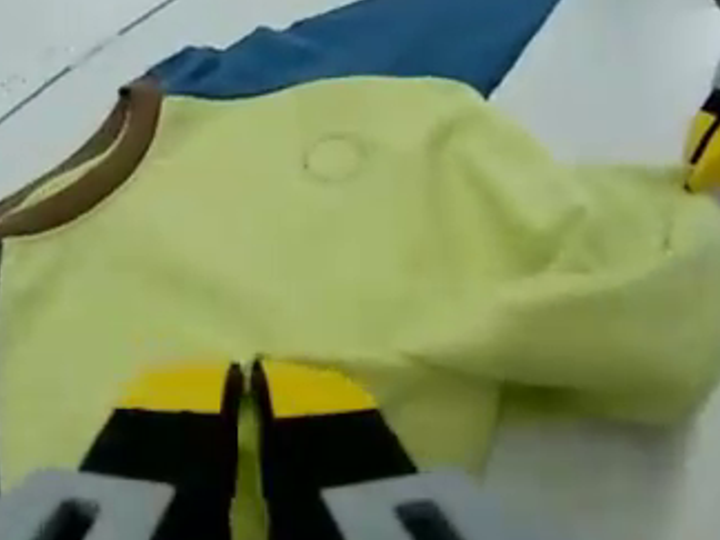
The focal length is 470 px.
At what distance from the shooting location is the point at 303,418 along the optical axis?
9.3cm

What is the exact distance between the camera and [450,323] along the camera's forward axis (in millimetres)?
166

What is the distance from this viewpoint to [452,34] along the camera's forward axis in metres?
0.305

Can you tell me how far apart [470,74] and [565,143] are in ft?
0.249

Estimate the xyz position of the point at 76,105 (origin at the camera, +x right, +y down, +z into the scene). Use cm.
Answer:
(-18.1, -10.2, 24.7)

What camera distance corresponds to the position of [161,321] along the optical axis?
0.564ft

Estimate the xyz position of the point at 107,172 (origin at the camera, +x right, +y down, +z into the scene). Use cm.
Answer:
(-12.3, -4.6, 20.3)

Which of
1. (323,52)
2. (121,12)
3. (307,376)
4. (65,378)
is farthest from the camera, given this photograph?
(121,12)

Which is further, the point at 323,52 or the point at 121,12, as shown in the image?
the point at 121,12

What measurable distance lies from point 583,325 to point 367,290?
8.4 cm

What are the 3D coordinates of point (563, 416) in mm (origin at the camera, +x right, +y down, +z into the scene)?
(82, 60, 167)

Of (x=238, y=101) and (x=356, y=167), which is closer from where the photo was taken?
(x=356, y=167)

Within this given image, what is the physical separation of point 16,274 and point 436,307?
0.580 feet

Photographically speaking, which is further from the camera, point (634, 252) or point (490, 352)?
point (634, 252)

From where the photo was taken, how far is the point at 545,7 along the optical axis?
347 mm

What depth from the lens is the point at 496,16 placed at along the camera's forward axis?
0.328 metres

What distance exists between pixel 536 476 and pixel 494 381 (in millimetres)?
43

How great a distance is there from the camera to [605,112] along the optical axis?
275 mm

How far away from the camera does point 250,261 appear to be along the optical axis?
0.622ft

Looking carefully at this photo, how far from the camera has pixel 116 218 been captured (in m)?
0.191

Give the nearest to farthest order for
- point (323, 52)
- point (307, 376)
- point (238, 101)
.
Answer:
point (307, 376) → point (238, 101) → point (323, 52)

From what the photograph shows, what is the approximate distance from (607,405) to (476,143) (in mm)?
135

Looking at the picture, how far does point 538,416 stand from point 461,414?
0.117ft
